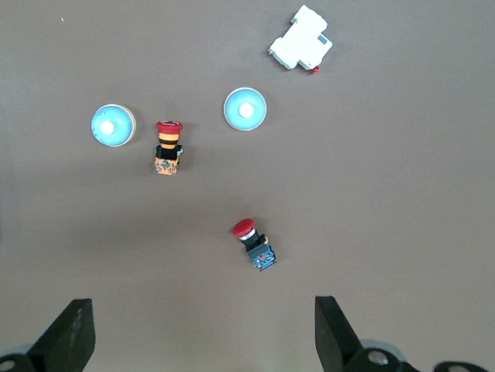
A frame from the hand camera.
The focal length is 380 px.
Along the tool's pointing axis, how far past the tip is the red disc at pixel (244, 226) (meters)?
Around 0.412 m forward.
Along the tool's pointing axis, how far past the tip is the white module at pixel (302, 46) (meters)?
Around 0.379 m forward.
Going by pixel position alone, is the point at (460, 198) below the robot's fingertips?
No.
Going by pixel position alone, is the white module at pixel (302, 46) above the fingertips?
Yes.
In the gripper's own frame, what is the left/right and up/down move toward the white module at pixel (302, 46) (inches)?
It's 4.6 in to the right and 7.2 in up.
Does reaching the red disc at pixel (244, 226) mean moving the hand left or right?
Right, that's it.
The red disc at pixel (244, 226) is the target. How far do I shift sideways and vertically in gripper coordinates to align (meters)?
To line the gripper up with the red disc at pixel (244, 226) in its own frame, it should move 0.039 m to the right and 0.080 m down.
